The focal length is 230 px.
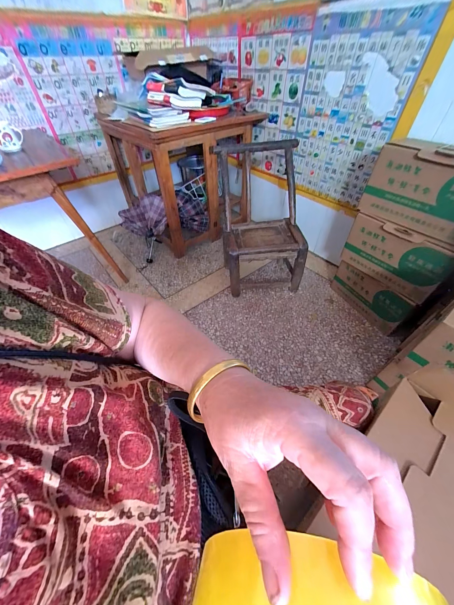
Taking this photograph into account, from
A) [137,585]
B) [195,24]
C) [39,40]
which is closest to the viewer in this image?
[137,585]

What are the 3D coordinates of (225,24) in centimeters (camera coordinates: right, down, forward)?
(-0.6, -136.5, 111.3)

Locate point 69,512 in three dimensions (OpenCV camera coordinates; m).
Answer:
(-0.113, 0.151, 0.163)

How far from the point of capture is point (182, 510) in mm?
232

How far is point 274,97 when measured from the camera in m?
1.121

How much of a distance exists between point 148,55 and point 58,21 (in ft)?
1.387

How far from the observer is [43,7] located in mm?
1077

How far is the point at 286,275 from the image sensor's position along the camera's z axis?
132.4 centimetres

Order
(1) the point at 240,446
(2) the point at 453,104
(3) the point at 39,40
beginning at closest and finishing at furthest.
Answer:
1. (1) the point at 240,446
2. (2) the point at 453,104
3. (3) the point at 39,40

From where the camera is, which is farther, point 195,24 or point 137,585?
point 195,24

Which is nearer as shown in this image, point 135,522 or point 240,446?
point 240,446

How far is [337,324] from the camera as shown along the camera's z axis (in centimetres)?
110.3

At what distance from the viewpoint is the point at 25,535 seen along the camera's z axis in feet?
0.440

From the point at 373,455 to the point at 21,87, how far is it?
1.932 m

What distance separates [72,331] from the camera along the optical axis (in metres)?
0.197

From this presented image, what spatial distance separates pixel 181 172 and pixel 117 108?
575 mm

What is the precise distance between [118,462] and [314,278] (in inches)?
51.59

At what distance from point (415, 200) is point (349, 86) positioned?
0.535 m

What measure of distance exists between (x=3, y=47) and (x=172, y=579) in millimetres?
1970

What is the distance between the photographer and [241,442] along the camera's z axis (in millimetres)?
133

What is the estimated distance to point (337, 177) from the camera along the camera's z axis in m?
1.128

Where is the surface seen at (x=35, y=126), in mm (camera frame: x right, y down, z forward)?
(-1052, -970, 1246)
